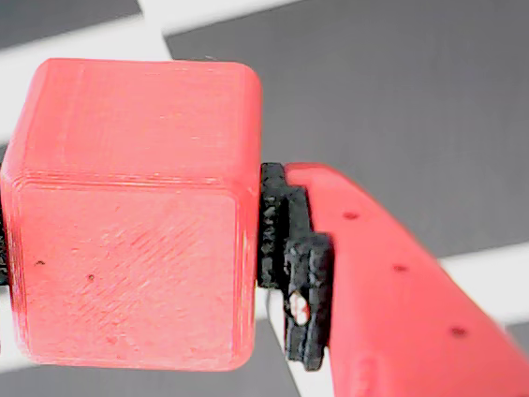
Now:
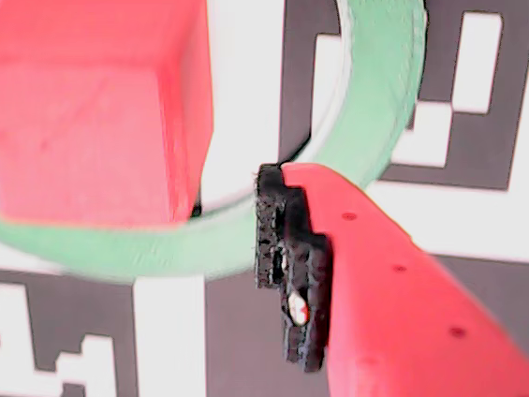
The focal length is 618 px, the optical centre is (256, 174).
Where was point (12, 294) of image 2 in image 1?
out of view
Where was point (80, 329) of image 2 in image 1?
out of view
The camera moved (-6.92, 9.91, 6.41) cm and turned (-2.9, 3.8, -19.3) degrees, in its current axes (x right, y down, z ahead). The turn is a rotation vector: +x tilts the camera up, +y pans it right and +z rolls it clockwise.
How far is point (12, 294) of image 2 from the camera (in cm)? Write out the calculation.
Same point in image 1: out of view, so can't triangulate
Depth by eye ≈ 11.4 cm
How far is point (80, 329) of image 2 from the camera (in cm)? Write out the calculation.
Same point in image 1: out of view, so can't triangulate
Depth by eye ≈ 11.5 cm
